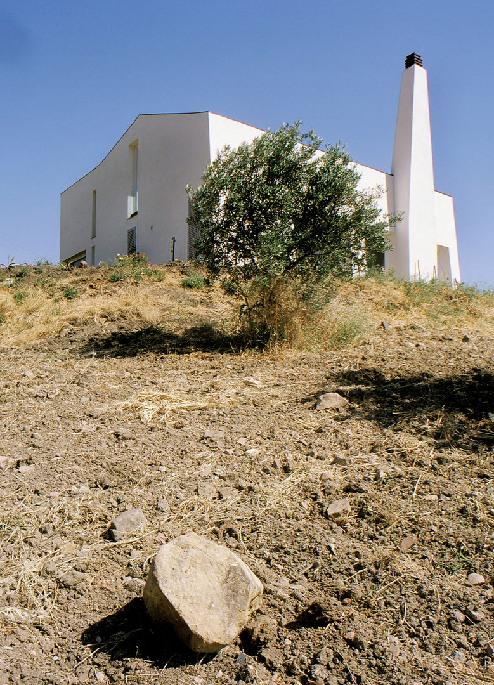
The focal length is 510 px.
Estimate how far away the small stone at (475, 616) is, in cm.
231.8
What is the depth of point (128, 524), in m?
3.074
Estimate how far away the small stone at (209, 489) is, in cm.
340.0
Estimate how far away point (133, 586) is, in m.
2.641
